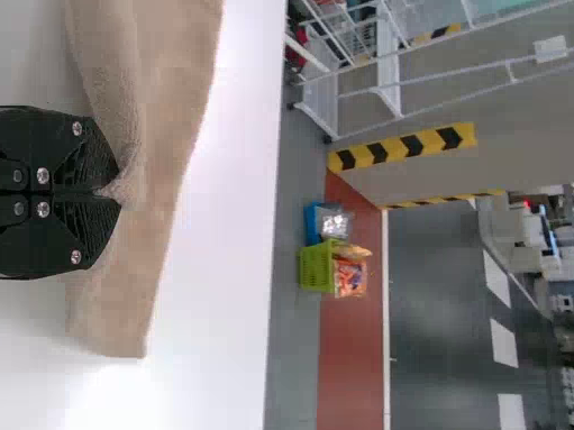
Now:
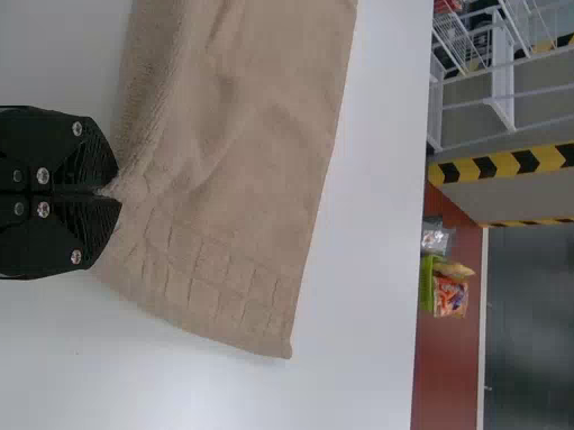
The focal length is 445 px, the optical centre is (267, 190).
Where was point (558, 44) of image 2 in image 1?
[433, 35]
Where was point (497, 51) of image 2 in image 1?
[381, 41]
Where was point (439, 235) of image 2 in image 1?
[339, 219]
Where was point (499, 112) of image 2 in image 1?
[386, 100]
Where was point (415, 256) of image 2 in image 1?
[267, 239]
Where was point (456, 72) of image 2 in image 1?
[346, 62]
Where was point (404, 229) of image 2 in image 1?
[254, 213]
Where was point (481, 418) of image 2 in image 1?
[387, 388]
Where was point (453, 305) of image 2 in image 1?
[352, 285]
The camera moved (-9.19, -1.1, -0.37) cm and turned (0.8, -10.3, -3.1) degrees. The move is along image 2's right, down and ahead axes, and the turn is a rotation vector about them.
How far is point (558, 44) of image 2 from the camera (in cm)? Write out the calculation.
Match in image 1: (433, 35)
Lens distortion: small
Without the rotation = (433, 35) rotated by (-0.8, 10.3, 3.1) degrees = (540, 40)
Shift in x = 540 - 558 = -18 px
Pixels from centre = 540 - 267 = 273 px
Depth = (focal length * move right - pixels from centre * move ahead) / shift = (445 * (-9.19) - 273 * (-0.37)) / (-18) = (-4089.55 - (-101.01)) / (-18) = -3988.54 / (-18) = 221.6 cm
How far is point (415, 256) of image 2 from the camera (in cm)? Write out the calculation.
Match in image 1: (267, 239)
Lens distortion: small
Without the rotation = (267, 239) rotated by (-0.8, 10.3, 3.1) degrees = (345, 248)
Shift in x = 345 - 415 = -70 px
Pixels from centre = 345 - 267 = 78 px
Depth = (focal length * move right - pixels from centre * move ahead) / shift = (445 * (-9.19) - 78 * (-0.37)) / (-70) = (-4089.55 - (-28.86)) / (-70) = -4060.69 / (-70) = 58.0 cm
